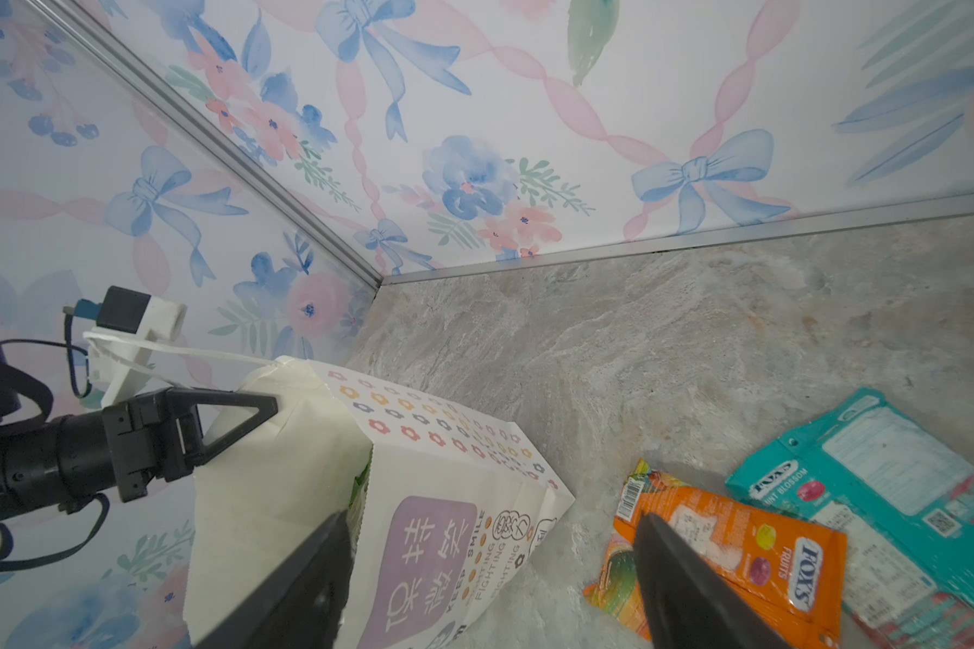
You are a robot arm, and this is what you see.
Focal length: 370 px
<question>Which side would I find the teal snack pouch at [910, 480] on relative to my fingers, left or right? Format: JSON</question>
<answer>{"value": "right"}</answer>
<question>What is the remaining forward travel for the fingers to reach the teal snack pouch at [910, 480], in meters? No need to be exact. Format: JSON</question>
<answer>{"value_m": 0.13}</answer>
